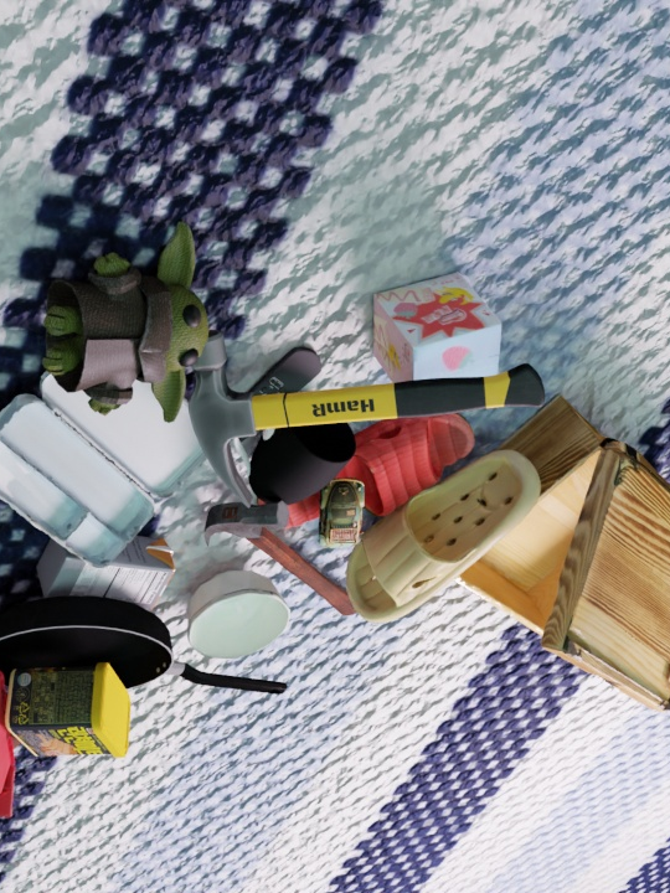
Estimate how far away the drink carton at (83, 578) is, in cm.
117.8
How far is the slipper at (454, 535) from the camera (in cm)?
125.3
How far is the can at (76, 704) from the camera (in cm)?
120.5
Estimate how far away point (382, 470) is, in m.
1.192
